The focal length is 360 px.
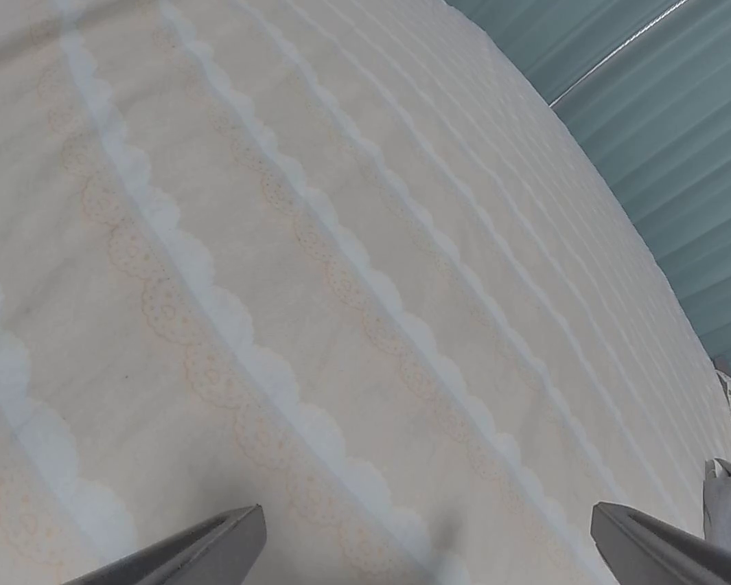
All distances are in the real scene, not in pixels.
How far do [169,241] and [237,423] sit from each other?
0.077 meters

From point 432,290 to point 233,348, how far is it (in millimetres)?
119

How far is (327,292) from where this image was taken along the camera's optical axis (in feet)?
0.551

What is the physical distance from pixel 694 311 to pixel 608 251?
1142 mm

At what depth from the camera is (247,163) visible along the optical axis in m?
0.181

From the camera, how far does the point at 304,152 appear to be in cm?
20.8

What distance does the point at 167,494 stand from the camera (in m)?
0.096

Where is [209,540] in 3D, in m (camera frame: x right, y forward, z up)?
(-0.036, 0.065, -0.053)

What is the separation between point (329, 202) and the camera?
19.9 cm

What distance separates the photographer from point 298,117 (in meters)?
0.223

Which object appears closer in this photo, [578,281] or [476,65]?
[578,281]

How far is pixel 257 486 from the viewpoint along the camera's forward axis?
0.362 ft

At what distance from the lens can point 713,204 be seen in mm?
950

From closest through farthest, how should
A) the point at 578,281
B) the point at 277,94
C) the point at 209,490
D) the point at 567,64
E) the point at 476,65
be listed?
the point at 209,490 < the point at 277,94 < the point at 578,281 < the point at 476,65 < the point at 567,64

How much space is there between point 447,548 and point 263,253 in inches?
6.13

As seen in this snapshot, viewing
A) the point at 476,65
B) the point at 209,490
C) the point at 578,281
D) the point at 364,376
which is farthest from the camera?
the point at 476,65

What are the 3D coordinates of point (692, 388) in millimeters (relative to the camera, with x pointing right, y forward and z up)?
(672, 527, -184)

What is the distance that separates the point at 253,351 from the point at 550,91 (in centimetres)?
157.5

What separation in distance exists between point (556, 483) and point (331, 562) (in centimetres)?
15.6

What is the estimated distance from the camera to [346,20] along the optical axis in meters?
0.359

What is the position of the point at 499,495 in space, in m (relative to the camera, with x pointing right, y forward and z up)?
(0.068, 0.158, -0.106)

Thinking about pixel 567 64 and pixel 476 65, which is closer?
pixel 476 65

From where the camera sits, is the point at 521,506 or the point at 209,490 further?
the point at 521,506
